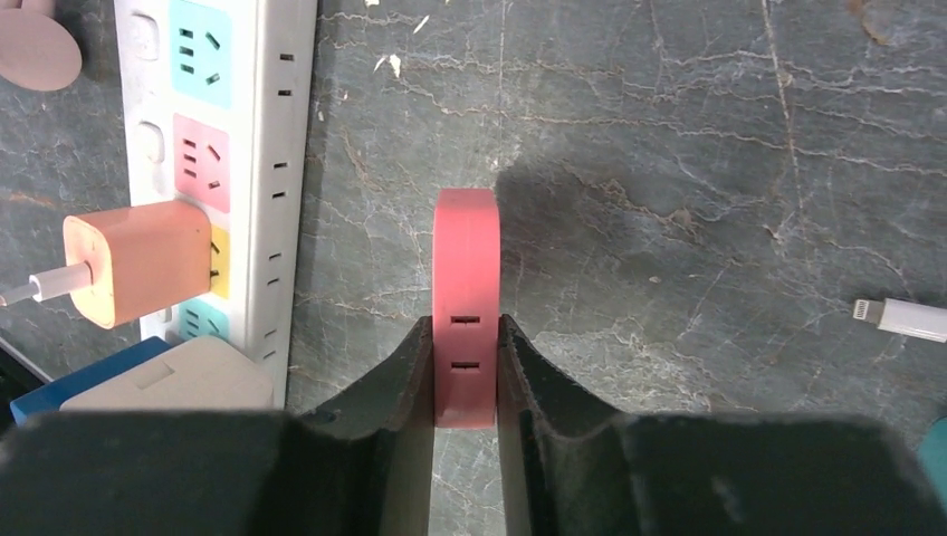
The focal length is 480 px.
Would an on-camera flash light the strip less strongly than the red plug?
Yes.
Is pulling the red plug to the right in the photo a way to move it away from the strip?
Yes.
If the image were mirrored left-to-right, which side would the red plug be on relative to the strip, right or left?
Left.
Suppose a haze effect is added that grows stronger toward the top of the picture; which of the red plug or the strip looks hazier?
The strip.
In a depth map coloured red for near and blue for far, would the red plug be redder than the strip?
Yes.
